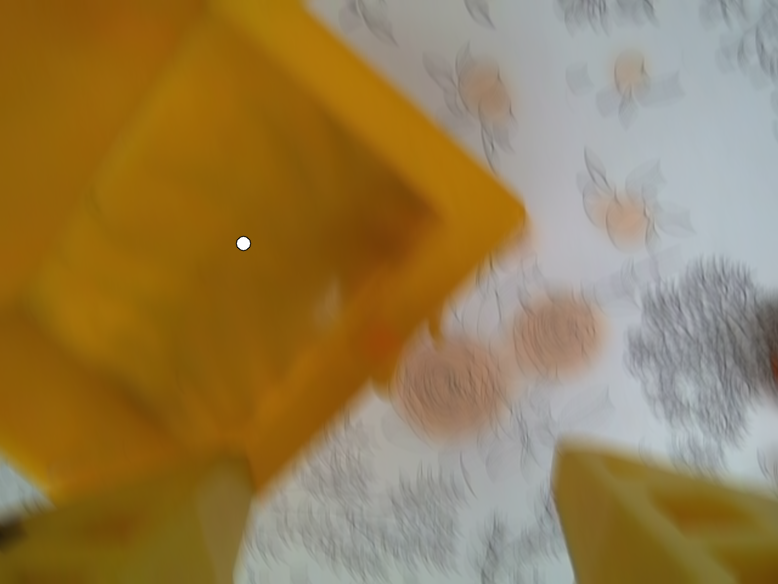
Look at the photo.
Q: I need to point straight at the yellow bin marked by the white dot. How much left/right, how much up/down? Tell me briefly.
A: Just 5.4 cm left and 1.6 cm up.
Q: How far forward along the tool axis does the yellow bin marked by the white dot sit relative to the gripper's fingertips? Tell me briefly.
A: Approx. 8.4 cm.
